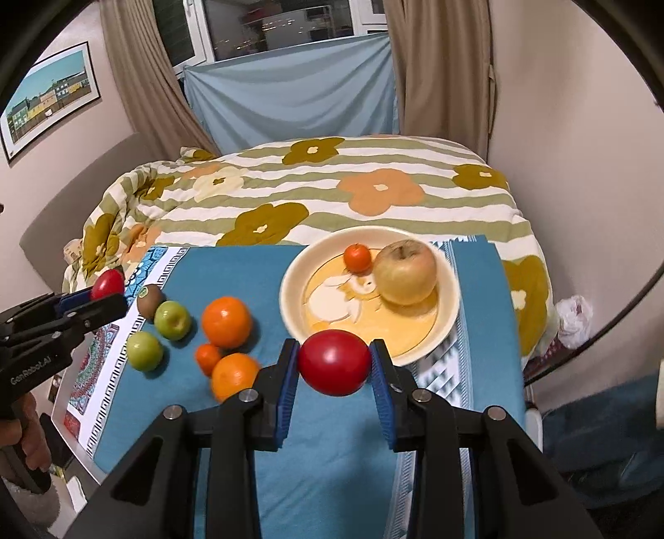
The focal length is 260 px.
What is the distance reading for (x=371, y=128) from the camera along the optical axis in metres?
1.32

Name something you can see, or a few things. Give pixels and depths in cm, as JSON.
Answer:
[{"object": "big yellow apple", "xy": [406, 272], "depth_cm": 24.2}, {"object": "cream plate", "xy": [291, 290], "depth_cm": 29.5}, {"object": "small mandarin", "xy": [357, 257], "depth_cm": 31.0}, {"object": "kiwi", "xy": [150, 299], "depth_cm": 31.6}, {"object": "blue cloth", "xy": [249, 270], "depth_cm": 37.1}]

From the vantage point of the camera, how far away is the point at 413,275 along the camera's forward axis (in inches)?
9.48

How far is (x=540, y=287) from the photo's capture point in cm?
45.0

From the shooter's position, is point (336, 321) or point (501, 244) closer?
point (336, 321)

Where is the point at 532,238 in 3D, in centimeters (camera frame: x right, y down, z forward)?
(53.7, -12.0, 51.9)

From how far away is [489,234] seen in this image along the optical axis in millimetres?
585

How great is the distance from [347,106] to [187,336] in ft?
4.83

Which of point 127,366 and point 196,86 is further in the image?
point 196,86

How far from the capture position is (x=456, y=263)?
1.039ft

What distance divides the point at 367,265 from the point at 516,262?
454 mm

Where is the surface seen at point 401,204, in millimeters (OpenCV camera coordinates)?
(212, -243, 734)

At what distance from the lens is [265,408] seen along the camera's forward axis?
0.232ft

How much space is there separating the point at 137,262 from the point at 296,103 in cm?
122.1

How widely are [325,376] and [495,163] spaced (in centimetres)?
141.4

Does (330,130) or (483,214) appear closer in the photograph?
(483,214)

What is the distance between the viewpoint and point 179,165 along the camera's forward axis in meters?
1.28

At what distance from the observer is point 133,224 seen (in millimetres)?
853
